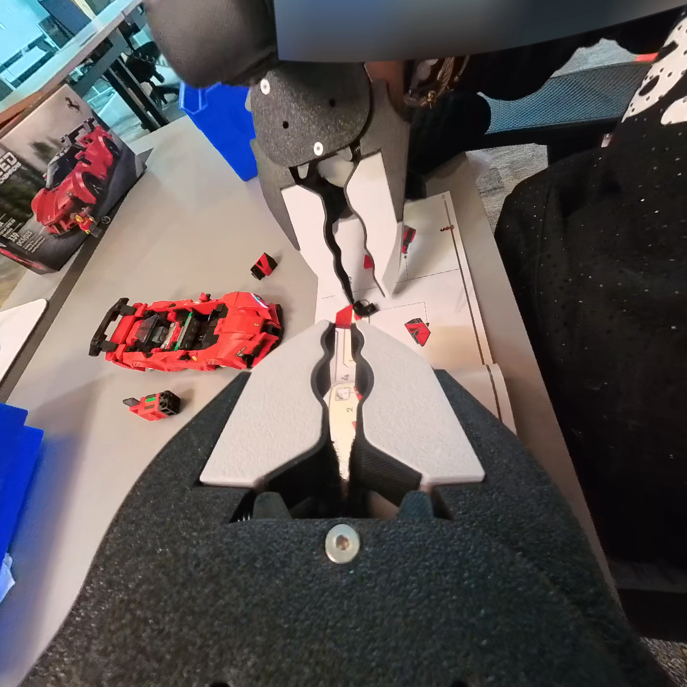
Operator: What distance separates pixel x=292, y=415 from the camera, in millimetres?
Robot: The depth is 80 millimetres.
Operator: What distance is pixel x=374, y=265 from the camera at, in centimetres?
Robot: Depth: 20.1 centimetres.
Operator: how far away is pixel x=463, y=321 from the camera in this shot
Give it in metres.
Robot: Roughly 0.200 metres.
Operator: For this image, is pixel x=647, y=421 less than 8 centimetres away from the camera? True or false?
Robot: False
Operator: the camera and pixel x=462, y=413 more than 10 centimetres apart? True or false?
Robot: False
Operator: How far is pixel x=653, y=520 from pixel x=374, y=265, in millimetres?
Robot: They're about 193 millimetres apart.
